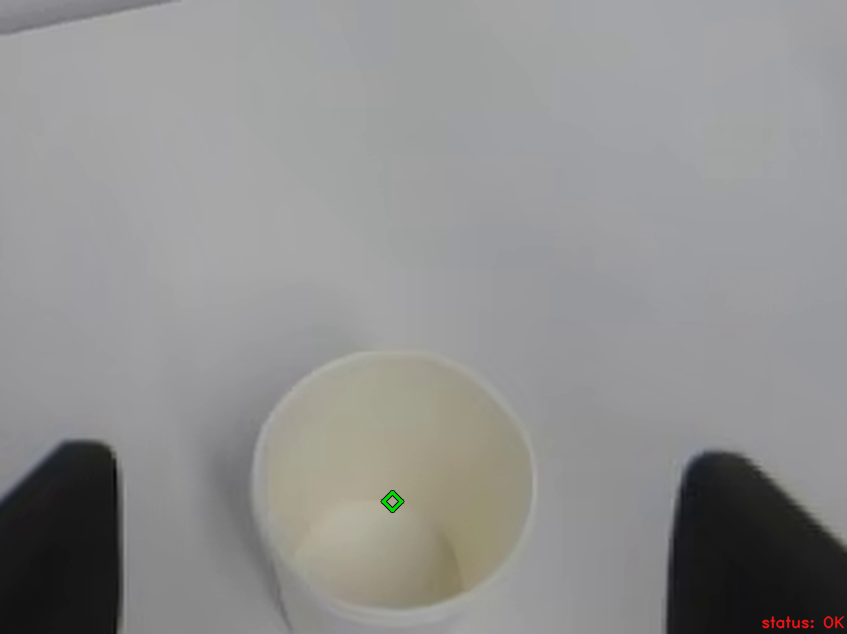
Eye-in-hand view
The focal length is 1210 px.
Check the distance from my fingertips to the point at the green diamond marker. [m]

0.281

